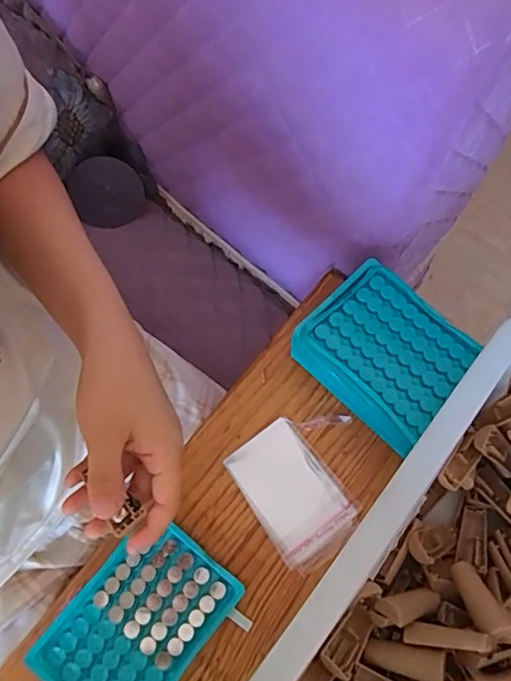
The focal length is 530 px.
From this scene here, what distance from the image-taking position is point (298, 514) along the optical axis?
0.414 meters

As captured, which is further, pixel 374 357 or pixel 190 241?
pixel 190 241

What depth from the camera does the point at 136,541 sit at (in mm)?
310

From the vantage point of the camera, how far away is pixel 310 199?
1.495 feet

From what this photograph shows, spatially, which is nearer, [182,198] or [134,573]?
[134,573]

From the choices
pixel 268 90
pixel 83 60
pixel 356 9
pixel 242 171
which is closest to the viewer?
pixel 356 9

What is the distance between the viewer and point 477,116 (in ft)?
1.150

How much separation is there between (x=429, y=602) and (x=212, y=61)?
43.3cm

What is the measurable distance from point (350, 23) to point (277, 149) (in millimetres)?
127

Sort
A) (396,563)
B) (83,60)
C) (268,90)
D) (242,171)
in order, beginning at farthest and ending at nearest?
(83,60) → (242,171) → (268,90) → (396,563)

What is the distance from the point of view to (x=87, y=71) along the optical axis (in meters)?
0.557

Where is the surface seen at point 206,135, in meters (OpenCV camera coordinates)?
(-0.045, -0.190, 0.492)

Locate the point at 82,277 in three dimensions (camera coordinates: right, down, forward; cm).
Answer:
(-11.0, -4.0, 33.5)

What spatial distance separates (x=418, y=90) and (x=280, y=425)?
26.4 cm

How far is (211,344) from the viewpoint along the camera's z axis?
569mm

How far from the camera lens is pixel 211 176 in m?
0.533

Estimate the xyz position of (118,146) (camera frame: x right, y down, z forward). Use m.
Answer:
(-0.151, -0.213, 0.584)

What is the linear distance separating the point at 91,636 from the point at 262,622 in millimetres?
122

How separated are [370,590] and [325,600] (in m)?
0.066

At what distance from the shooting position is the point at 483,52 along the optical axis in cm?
29.9

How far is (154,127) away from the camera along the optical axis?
542mm

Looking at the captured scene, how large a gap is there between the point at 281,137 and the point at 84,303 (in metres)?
0.218

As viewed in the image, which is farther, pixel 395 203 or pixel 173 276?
pixel 173 276
